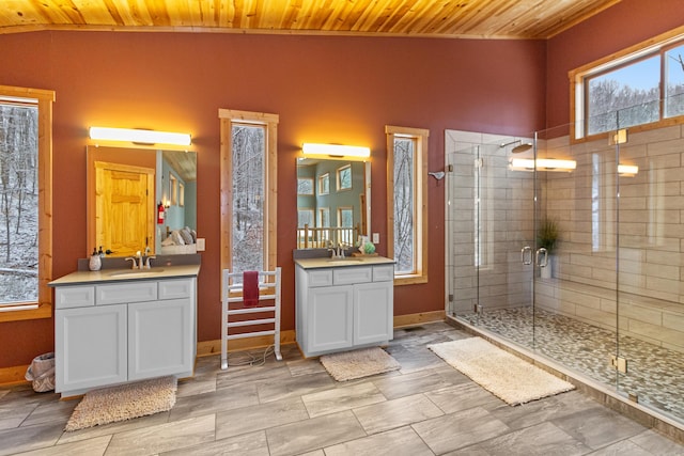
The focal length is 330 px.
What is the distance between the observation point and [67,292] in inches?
91.4

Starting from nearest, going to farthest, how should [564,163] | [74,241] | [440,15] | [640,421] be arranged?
[640,421] → [74,241] → [440,15] → [564,163]

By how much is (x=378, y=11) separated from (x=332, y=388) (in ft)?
11.1

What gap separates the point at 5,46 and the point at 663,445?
17.1 ft

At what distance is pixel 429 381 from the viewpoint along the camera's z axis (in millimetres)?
2627

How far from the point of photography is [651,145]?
3258 millimetres

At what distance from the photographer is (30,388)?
101 inches

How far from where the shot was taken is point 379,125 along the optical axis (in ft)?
12.3

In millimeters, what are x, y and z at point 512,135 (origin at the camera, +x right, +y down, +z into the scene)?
(2245, -1224, 4395)

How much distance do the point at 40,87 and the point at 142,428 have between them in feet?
8.99

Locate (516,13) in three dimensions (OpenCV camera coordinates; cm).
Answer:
(194, -239, 371)

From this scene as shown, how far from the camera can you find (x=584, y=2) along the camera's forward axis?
12.1ft

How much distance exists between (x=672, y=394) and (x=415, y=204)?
2624 mm

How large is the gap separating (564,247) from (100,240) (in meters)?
4.96

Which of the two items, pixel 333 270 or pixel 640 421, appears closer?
pixel 640 421

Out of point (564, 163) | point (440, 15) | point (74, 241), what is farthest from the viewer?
point (564, 163)

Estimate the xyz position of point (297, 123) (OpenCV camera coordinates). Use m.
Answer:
(-0.45, -1.07, 3.41)

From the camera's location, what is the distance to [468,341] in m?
3.43

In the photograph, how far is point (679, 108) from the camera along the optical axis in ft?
10.4

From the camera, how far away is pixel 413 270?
13.2ft

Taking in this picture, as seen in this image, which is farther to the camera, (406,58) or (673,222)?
(406,58)

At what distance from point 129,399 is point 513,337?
338 centimetres

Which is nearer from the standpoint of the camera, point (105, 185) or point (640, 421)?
point (640, 421)
